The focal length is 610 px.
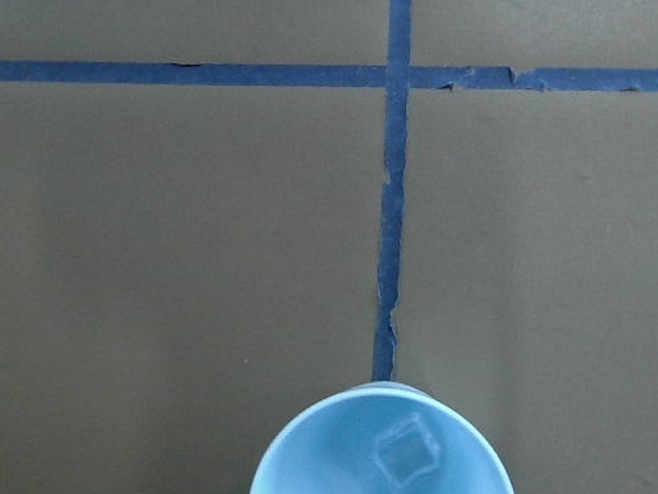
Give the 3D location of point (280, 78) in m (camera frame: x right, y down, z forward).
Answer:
(-0.022, -0.075, 0.271)

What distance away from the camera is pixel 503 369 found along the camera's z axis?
25.2 cm

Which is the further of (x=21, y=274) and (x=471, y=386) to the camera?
(x=21, y=274)

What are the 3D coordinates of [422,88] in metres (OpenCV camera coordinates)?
(0.041, -0.069, 0.264)

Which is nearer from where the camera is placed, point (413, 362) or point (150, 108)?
point (413, 362)

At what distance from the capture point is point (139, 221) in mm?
275

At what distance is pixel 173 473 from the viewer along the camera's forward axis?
0.266 metres

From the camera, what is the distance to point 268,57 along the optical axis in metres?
0.273

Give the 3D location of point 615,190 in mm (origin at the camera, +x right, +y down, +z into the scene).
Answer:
(119, -24, 251)

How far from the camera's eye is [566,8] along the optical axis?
0.258 meters

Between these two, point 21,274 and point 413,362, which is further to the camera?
point 21,274

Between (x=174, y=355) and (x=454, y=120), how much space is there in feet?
0.521

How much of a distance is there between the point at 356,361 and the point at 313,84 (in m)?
0.122

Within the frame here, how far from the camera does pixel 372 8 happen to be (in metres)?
0.268

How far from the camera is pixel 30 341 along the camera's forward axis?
0.910ft

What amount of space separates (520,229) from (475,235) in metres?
0.019

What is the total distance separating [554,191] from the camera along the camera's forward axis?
0.254m

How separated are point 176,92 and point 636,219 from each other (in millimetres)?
206

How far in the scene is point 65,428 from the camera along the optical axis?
273mm

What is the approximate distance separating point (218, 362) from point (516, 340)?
12.7cm

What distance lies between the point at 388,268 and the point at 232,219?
0.072 metres
